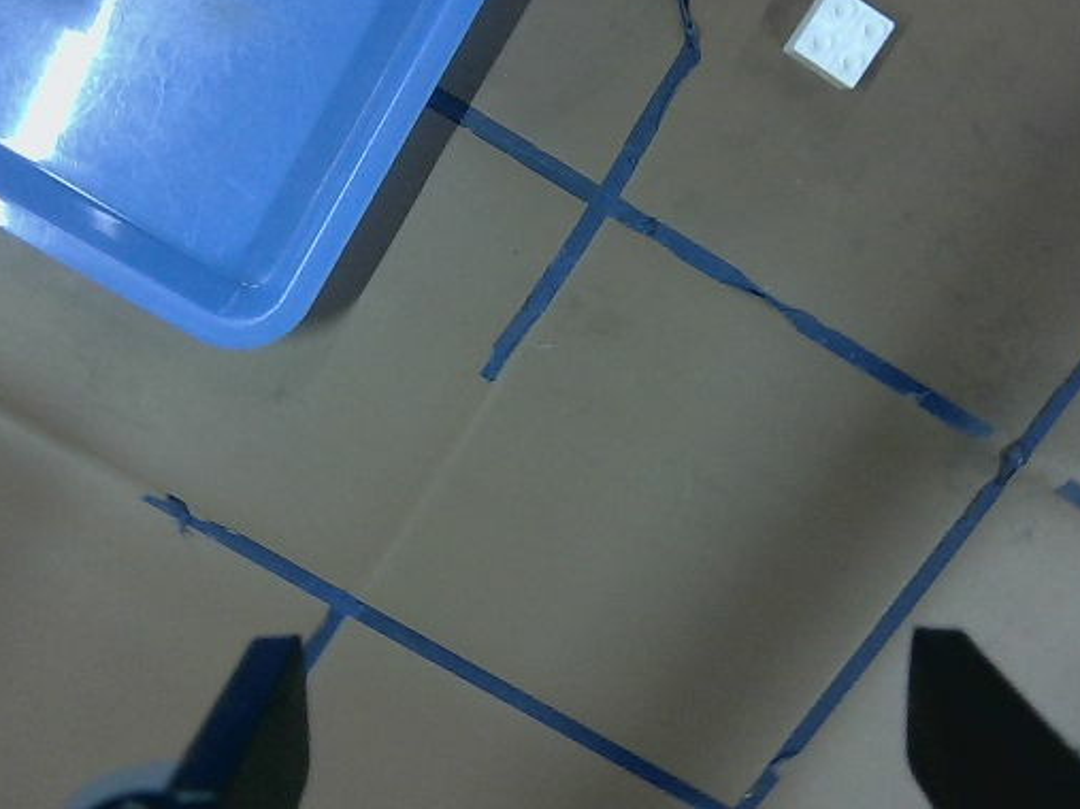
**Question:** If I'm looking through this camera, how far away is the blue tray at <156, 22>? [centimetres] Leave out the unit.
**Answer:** 44.2

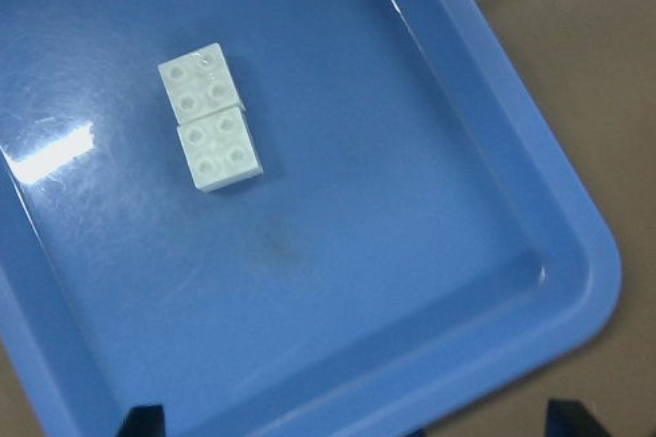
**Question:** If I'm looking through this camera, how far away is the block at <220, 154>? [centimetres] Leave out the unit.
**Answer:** 30.0

